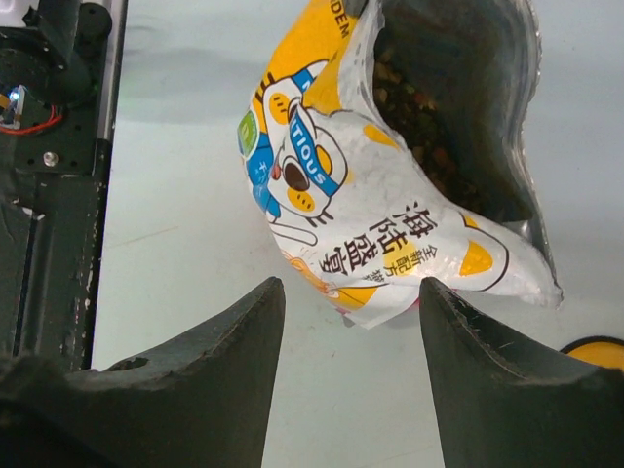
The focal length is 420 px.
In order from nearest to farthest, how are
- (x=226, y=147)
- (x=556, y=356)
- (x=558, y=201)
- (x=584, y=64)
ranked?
(x=556, y=356) < (x=226, y=147) < (x=558, y=201) < (x=584, y=64)

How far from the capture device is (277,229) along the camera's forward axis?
342 mm

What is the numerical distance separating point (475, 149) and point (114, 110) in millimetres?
396

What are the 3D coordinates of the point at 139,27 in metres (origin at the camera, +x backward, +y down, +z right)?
(-0.507, -0.241, -0.199)

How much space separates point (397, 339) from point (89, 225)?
1.150 feet

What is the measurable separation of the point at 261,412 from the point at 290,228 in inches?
8.73

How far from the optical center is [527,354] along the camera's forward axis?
75 millimetres

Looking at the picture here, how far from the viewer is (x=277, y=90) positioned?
30.2cm

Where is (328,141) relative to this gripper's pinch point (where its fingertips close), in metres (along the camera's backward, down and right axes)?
(-0.093, -0.071, -0.004)

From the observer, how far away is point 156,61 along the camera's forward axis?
501mm

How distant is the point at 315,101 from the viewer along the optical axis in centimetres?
24.0

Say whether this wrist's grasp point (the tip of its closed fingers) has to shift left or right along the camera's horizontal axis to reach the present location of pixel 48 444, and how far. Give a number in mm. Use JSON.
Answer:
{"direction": "left", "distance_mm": 39}

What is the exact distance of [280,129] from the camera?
0.312 metres

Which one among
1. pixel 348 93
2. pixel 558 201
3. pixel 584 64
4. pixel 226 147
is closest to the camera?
pixel 348 93

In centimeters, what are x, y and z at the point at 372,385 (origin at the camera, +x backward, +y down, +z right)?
(-45.5, 16.6, 6.7)

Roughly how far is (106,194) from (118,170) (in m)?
0.029

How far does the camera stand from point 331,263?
0.313 m

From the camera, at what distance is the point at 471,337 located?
8.6cm

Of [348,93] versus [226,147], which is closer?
[348,93]

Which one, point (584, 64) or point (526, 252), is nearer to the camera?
point (526, 252)

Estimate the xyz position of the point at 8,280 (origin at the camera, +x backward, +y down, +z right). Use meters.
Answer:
(-0.437, 0.045, -0.296)

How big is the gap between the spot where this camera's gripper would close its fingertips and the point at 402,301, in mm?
190

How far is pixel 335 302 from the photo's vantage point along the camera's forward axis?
37.2cm

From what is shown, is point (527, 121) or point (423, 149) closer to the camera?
point (423, 149)

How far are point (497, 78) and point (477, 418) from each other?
237 millimetres

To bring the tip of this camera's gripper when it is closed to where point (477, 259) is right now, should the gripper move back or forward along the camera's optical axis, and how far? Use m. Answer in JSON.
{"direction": "forward", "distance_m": 0.087}

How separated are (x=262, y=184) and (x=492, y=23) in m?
0.196
